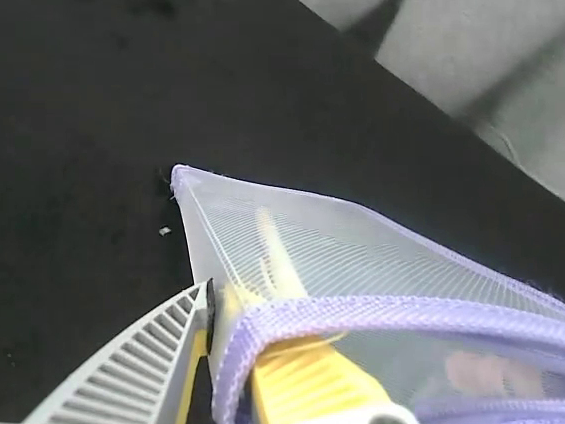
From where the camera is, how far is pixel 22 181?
0.850 ft

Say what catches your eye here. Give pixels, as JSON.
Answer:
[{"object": "translucent mesh pouch", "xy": [351, 243]}]

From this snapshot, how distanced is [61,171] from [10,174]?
0.090 feet

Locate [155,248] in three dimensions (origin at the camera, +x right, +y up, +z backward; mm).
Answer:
(-75, -22, -266)

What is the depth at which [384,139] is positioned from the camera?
361mm

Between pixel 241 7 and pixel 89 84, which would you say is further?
pixel 241 7

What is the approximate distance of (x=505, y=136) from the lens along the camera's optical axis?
0.535m

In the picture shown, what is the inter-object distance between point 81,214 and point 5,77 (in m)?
0.109

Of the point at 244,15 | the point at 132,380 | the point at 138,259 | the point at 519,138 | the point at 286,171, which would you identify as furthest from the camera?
the point at 519,138

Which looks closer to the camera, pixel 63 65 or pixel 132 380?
pixel 132 380

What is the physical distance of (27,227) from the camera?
24.9 centimetres

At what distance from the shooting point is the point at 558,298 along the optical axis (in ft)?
1.126

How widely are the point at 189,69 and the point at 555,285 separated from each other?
0.313 m

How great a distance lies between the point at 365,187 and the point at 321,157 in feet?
0.127

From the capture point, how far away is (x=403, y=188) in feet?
1.131

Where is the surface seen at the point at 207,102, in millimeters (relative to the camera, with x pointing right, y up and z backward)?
(-54, 79, -325)

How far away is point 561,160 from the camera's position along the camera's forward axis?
526 mm

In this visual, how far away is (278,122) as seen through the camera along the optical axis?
13.25 inches
